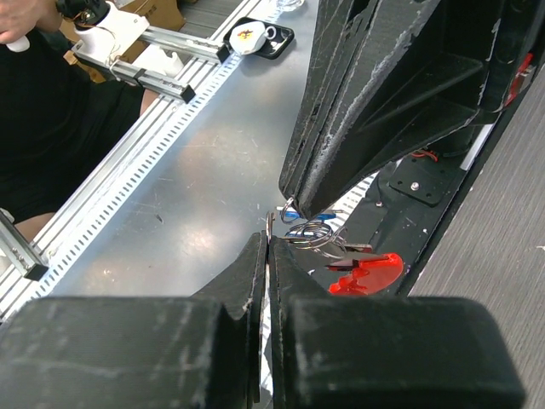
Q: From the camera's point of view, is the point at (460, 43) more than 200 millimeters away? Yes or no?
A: no
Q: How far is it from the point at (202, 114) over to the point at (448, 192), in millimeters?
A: roughly 450 millimeters
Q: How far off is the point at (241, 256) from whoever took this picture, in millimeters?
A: roughly 115 millimeters
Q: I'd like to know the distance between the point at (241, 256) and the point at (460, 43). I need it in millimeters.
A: roughly 104 millimeters
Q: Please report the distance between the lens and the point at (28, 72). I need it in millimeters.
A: roughly 753 millimeters
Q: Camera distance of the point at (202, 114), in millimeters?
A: roughly 643 millimeters
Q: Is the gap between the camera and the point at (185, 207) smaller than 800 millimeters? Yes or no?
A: yes
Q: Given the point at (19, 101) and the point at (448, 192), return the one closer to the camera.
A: the point at (448, 192)
